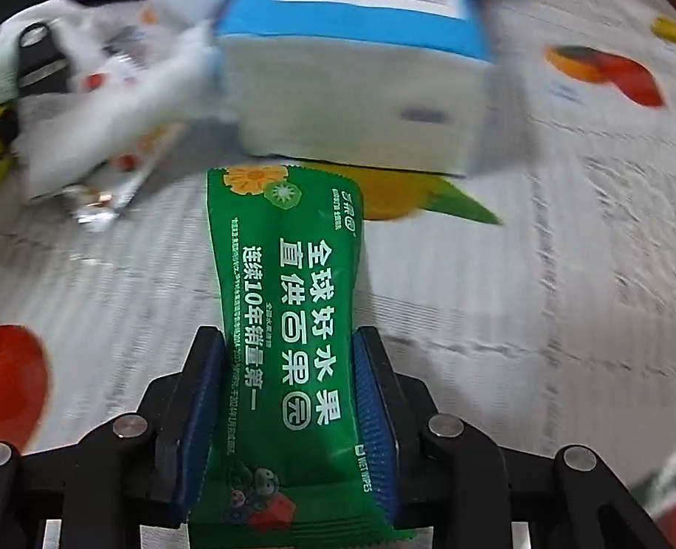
Input: What's the distance to pixel 663,274 from the camera position? A rough figure will do. Don't use digits.
Output: Fifteen centimetres.
Input: What distance is there between the blue tissue box located at 353,39 and the green wipes packet located at 285,334? A rough figure will do. Don't use digits.
Output: Nine centimetres.
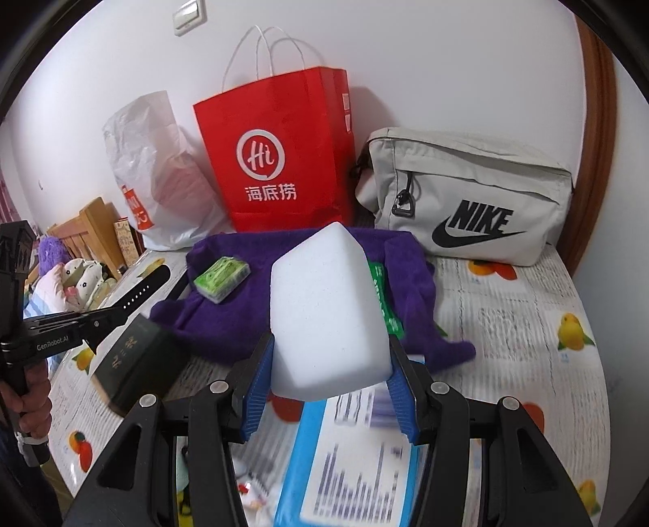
Input: What's the distance to the strap located at 142,296 from the camera position? A rough figure will do. Don't use digits.
Output: Twenty-one centimetres.
Input: What distance is there between the strap located at 142,296 and the dark green box located at 134,365? A rough figure will do. Don't use digits.
Output: Eight centimetres.
